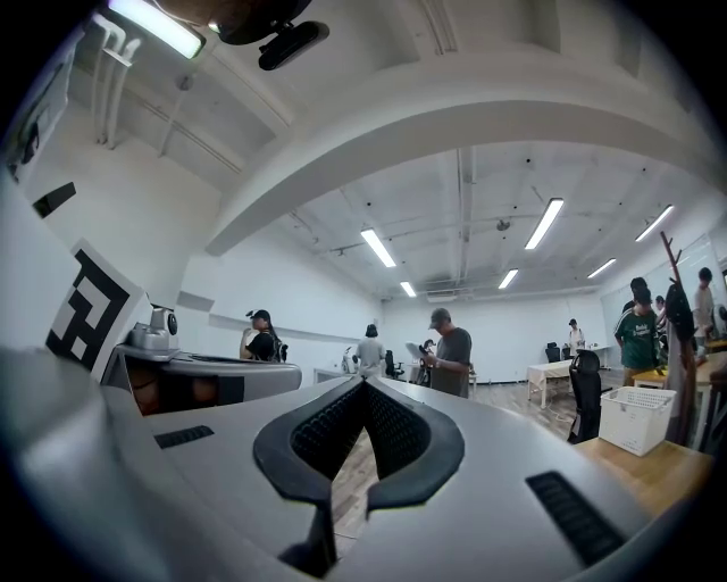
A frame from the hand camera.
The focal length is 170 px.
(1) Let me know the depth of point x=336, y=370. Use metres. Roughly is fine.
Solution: Approximately 3.64 metres.
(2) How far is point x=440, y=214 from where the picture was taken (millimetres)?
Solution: Maybe 2628 millimetres.
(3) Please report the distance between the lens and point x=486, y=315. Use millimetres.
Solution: 4689 millimetres.
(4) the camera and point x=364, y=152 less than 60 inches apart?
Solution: yep
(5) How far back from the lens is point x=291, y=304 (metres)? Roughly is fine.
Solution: About 2.72 metres from the camera.
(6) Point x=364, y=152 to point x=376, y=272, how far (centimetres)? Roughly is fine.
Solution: roughly 400 centimetres
